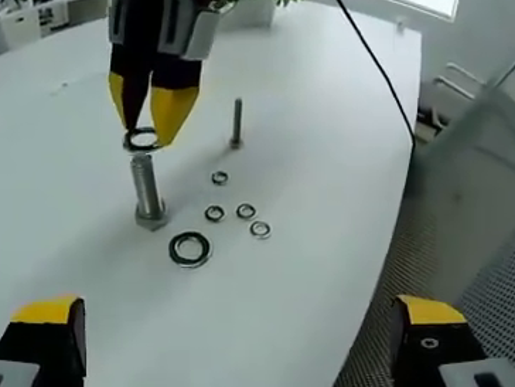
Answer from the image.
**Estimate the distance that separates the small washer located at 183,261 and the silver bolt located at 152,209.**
53 mm

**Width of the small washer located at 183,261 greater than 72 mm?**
No

